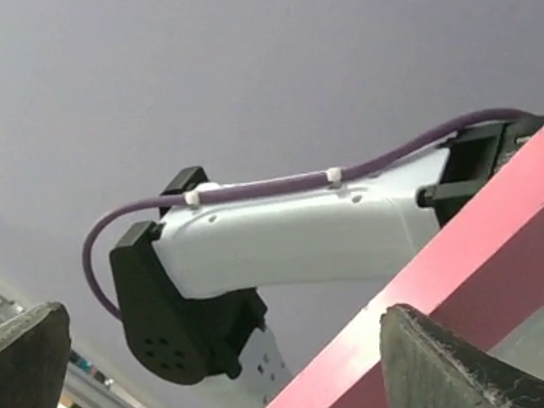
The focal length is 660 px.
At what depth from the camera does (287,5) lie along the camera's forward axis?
766 mm

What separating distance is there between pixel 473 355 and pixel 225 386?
0.374 m

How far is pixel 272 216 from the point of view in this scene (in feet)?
1.183

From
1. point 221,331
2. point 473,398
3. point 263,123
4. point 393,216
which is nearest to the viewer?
point 473,398

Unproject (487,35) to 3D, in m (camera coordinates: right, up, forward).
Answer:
(0.236, 0.184, 0.734)

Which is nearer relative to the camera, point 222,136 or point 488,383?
point 488,383

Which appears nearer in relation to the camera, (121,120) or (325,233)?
(325,233)

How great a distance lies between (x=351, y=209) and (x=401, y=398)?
0.677ft

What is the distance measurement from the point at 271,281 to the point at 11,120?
2.087ft

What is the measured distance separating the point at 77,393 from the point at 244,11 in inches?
22.92

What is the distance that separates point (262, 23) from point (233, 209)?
0.451 metres

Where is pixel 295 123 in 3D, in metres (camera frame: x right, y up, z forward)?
(0.027, 0.096, 0.796)

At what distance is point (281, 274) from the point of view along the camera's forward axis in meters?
0.375

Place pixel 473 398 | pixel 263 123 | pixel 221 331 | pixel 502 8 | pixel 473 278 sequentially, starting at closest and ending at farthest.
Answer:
pixel 473 398, pixel 473 278, pixel 221 331, pixel 502 8, pixel 263 123

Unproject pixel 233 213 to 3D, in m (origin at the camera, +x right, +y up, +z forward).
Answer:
(-0.023, -0.006, 0.377)

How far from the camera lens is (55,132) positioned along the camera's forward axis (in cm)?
87.3

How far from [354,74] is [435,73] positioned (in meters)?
0.091

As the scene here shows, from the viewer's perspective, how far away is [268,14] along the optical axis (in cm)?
77.4

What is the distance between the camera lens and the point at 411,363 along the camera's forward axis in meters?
0.124

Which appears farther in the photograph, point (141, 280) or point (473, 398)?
point (141, 280)

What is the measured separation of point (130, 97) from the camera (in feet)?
2.742

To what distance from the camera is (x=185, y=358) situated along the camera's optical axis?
432 mm

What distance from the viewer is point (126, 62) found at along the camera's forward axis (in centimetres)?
82.6
